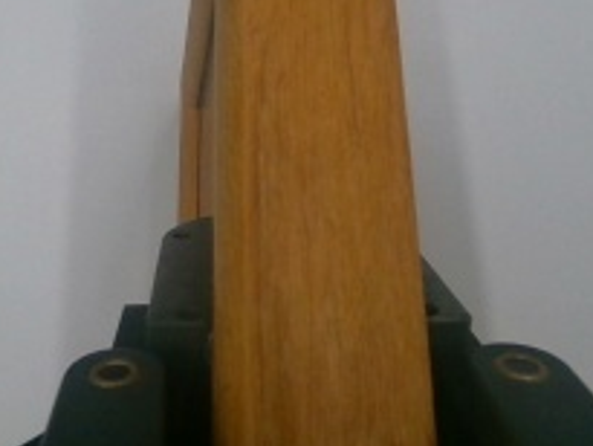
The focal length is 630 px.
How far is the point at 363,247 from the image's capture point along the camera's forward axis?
7.4cm

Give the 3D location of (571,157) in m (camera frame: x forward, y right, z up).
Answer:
(0.204, 0.084, 0.020)

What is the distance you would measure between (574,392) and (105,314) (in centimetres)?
13.9

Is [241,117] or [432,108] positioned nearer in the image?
[241,117]

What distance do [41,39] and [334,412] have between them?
0.605 ft

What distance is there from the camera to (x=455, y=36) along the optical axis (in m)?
0.215

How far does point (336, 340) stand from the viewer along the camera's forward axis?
71 millimetres

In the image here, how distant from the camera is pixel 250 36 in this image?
7.8 cm

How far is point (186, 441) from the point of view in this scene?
7.5cm

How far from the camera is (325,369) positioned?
0.070 metres

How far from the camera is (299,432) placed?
6.7cm

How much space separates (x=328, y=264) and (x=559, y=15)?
184 mm

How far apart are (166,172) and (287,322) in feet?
0.439

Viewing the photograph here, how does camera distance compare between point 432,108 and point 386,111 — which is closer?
point 386,111

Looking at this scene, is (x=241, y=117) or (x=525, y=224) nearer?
(x=241, y=117)

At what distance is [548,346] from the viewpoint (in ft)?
0.613

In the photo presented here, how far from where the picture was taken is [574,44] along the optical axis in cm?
21.6

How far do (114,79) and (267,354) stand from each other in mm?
158

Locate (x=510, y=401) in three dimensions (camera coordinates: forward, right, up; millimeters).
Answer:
(70, 22, -19)

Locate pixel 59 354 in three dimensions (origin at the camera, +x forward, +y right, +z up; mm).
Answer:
(176, -69, -38)
